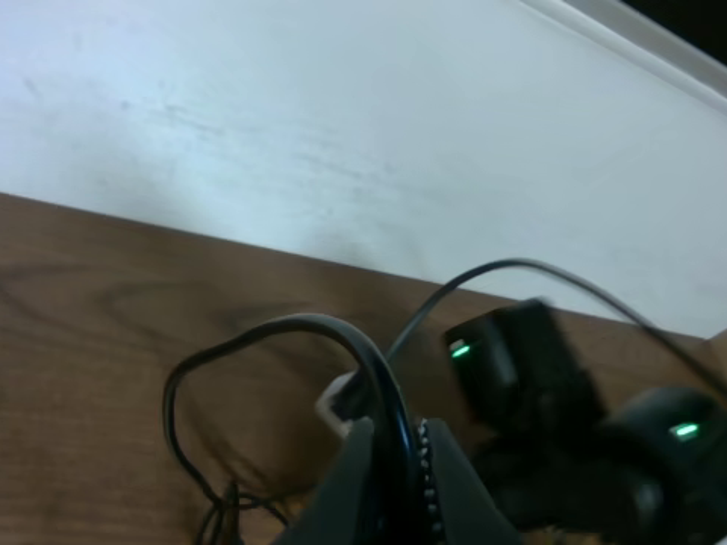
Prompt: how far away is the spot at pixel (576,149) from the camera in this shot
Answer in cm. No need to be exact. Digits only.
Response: 50

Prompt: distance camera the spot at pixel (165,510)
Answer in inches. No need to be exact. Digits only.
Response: 15

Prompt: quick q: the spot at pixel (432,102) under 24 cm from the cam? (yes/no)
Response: no

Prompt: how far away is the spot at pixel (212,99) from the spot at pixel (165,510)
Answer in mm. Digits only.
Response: 337

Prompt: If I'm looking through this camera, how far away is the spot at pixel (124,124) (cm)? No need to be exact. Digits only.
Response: 44

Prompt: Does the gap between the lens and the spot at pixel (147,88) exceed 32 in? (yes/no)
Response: no

